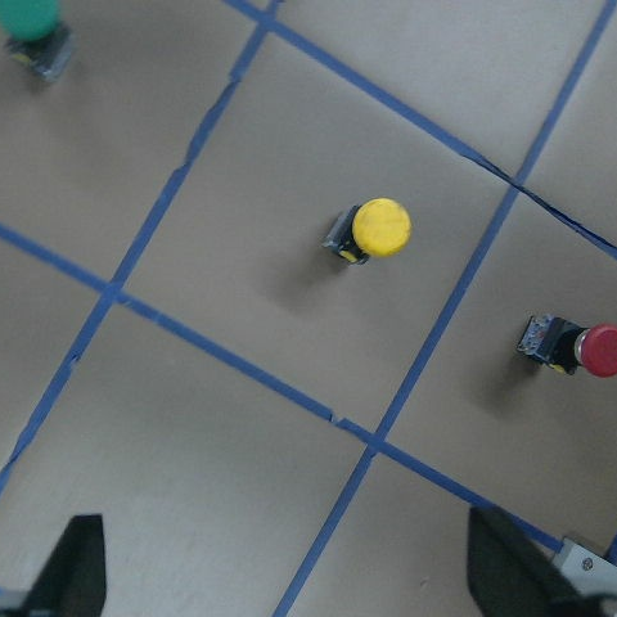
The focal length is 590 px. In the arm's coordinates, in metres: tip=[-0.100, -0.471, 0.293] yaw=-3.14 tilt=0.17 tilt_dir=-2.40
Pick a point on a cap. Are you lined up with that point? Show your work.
Cap: pixel (382, 225)
Going straight down, the gripper lands at: (208, 393)
Error right in the image: about 0.111 m
Error up in the image: about 0.116 m
Image right, in the arm's axes = (cos(yaw), sin(yaw)) = (cos(-3.14), sin(-3.14)) = (-1.000, -0.002)
Image up, in the arm's axes = (-sin(yaw), cos(yaw)) = (0.002, -1.000)
Move = error right * image right + error up * image up = 0.111 * (-1.000, -0.002) + 0.116 * (0.002, -1.000) = (-0.111, -0.116) m
Goal = tip + move = (-0.100, -0.471) + (-0.111, -0.116) = (-0.211, -0.587) m
Length of the move = sqrt((-0.111)^2 + (-0.116)^2) = 0.161 m
Lined up (within 0.02 m)? 0.161 >= 0.02, so no
